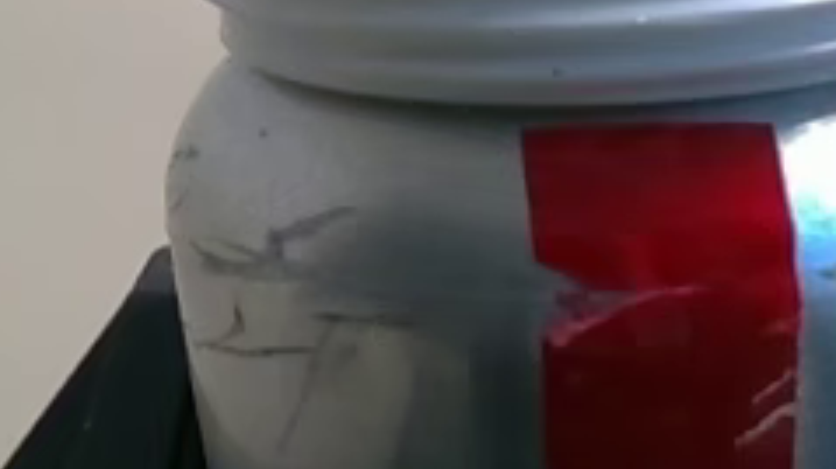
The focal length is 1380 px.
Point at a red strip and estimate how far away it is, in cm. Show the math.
Location: (666, 404)
Endpoints: (546, 463), (790, 452)
Span in the image = √((790 − 546)² + (463 − 452)²) = 244 px
Physical span ≈ 1.3 cm
Depth = focal length × physical span ÷ span in the image = 1380 × 1.3 ÷ 244 = 7.4 cm
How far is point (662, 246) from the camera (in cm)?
7.1
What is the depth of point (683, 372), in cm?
7.1
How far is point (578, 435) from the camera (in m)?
0.07
